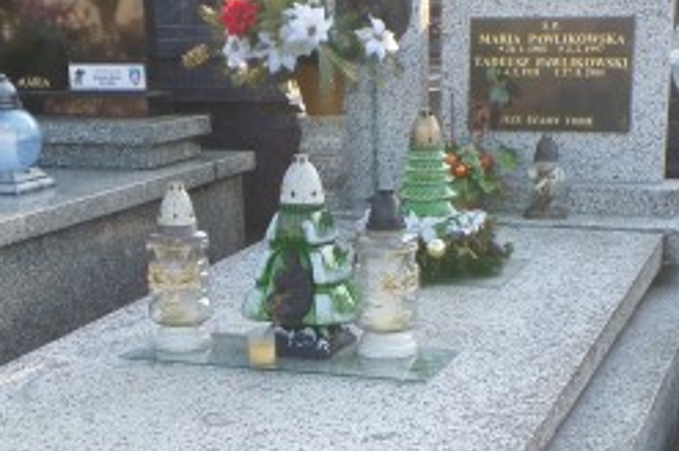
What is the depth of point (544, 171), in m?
2.918
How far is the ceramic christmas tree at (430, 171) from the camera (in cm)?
257.6
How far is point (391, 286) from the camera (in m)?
1.929
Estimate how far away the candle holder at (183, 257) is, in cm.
207.3
